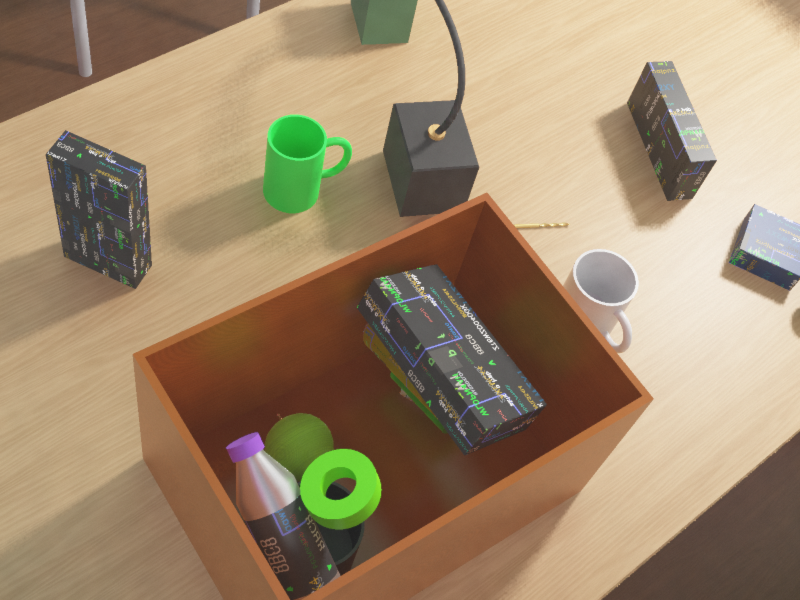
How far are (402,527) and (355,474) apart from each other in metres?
0.20

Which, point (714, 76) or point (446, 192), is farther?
point (714, 76)

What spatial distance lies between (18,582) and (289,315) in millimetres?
357

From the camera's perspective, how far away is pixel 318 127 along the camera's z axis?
1.24 metres

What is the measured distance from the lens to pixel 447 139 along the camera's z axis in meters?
1.27

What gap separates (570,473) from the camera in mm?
1031

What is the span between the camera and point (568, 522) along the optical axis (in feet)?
3.73

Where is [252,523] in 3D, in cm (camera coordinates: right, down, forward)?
(-12.5, 19.0, 91.9)

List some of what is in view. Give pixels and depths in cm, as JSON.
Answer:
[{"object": "mug", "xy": [605, 286], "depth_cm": 127.2}]

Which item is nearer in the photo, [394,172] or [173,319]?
[173,319]

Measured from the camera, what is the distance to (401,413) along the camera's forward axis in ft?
3.83

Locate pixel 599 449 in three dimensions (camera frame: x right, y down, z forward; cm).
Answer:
(18.8, 14.1, 101.9)

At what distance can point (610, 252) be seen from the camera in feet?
4.02

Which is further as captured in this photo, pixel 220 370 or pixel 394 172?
pixel 394 172

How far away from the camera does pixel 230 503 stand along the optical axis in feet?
2.82

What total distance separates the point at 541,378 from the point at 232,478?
332mm

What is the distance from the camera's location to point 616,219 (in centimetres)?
136.4

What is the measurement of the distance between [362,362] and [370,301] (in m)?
0.18
